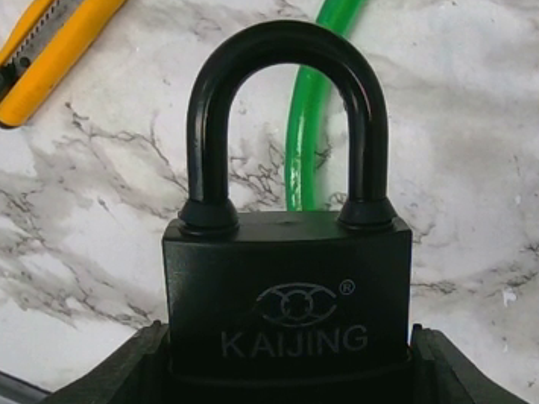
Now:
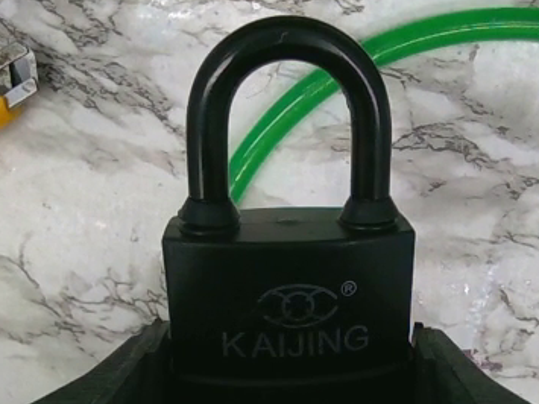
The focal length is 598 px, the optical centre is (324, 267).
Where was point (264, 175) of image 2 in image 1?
[361, 28]
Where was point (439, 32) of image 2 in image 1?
out of view
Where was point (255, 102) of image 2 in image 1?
out of view
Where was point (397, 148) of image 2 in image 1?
out of view
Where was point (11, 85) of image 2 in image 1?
out of view
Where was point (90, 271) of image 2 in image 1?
hidden
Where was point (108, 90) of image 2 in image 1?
out of view
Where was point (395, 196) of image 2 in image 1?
[513, 41]
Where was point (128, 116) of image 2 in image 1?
out of view
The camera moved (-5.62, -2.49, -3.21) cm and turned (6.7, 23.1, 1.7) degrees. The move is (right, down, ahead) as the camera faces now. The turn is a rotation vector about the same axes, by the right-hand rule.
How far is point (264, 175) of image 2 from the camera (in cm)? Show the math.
Match in image 1: (361, 28)
Lens distortion: small
Without the rotation = (361, 28) rotated by (-6.7, -23.1, -1.7) degrees = (108, 98)
Shift in x = 108 - 264 = -156 px
Pixels from centre = 108 - 324 = -216 px
Depth = (focal length * move right - pixels from centre * move ahead) / shift = (598 * (-5.62) - (-216) * (-3.21)) / (-156) = (-3360.76 - 693.36) / (-156) = -4054.12 / (-156) = 26.0 cm
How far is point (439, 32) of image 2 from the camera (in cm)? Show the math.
Match in image 1: out of view, so can't triangulate
Depth: about 23.2 cm
